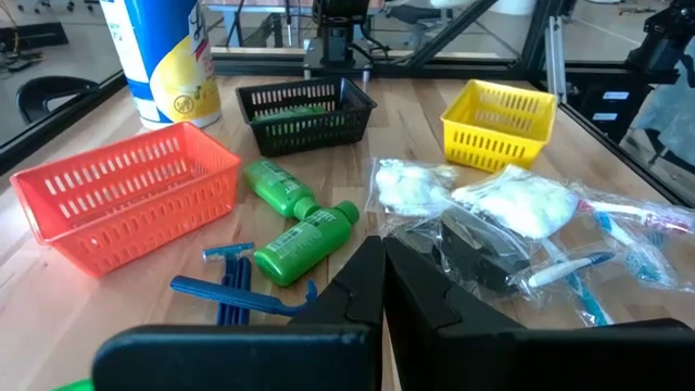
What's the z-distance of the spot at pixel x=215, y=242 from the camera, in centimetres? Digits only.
31.3

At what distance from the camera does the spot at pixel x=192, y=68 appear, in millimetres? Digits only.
440

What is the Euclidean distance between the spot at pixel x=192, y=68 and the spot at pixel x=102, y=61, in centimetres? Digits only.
368.8

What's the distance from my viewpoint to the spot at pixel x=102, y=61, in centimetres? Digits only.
324.8

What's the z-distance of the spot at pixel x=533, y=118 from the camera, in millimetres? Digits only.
478

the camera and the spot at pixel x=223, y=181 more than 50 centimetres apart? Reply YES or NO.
NO.

